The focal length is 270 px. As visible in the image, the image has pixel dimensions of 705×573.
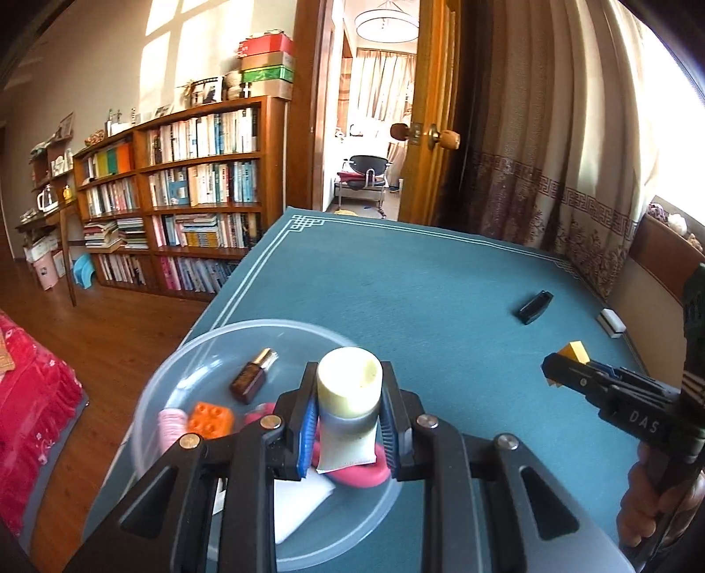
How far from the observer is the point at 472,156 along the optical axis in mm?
818

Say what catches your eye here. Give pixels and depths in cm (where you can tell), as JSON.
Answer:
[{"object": "clear plastic bowl", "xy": [185, 366]}, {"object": "teal table", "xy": [419, 282], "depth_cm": 40.4}, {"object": "open door", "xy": [441, 110], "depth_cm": 57.0}, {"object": "brown bottle", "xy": [254, 376], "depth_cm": 22.6}, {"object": "orange brick", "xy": [210, 419], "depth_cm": 18.6}, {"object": "red cloth", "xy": [31, 397]}]

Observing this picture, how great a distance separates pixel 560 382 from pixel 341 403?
0.157 meters

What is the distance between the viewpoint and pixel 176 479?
4.9 centimetres

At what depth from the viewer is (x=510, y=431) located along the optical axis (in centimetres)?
21.1

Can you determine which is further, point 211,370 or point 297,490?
point 211,370

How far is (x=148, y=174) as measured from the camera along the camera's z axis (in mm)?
1073

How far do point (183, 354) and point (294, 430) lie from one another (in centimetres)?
20.2

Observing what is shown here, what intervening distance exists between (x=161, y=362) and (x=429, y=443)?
1381 millimetres

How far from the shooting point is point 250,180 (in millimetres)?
1105

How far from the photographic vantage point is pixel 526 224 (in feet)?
2.032

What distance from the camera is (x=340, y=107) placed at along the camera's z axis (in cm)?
321.2

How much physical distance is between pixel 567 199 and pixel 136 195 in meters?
1.945

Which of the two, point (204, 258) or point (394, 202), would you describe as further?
point (394, 202)

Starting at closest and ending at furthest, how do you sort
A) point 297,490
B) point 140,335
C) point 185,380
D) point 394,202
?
point 297,490, point 185,380, point 140,335, point 394,202

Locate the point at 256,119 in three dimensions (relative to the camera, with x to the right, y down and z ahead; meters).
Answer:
(-0.398, -0.792, 0.937)

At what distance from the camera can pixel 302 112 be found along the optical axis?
3.410 ft

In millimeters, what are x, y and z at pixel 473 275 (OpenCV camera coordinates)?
(220, -46, 435)
